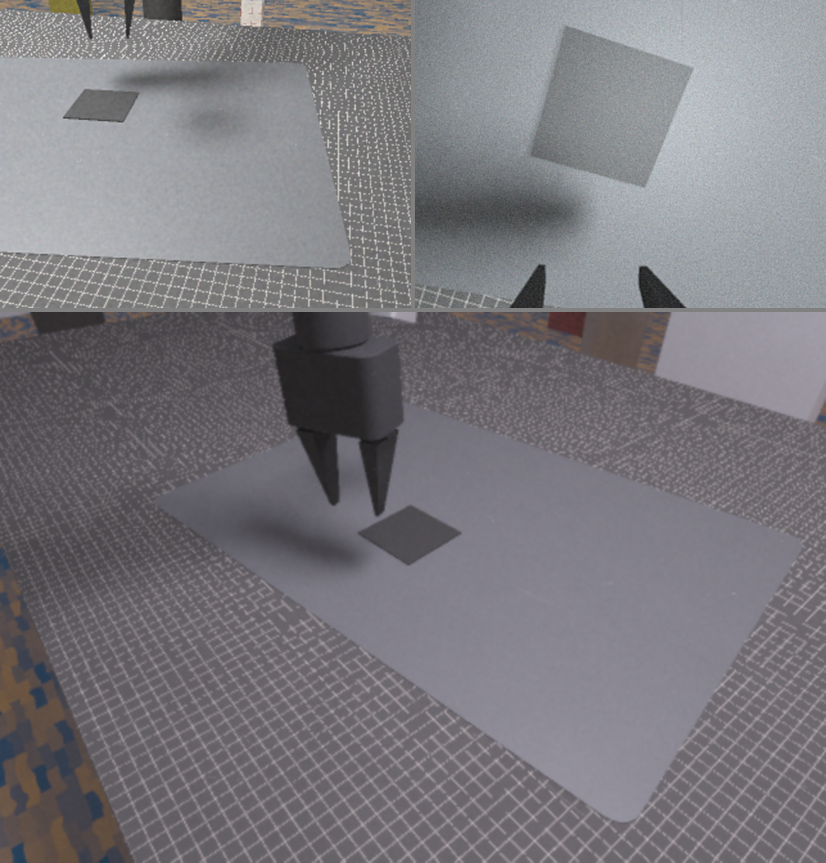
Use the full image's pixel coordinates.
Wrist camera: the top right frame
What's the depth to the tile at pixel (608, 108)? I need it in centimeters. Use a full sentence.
From where the picture was taken, the tile at pixel (608, 108) is about 19.8cm away.
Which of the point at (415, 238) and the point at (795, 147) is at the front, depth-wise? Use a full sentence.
Between the point at (415, 238) and the point at (795, 147), the one that comes first in depth is the point at (415, 238).
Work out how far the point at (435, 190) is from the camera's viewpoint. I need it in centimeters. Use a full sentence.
The point at (435, 190) appears at a camera distance of 19.0cm.
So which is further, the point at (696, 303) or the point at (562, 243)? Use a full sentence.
Checking the point at (696, 303) against the point at (562, 243), the farther from the camera turns out to be the point at (696, 303).
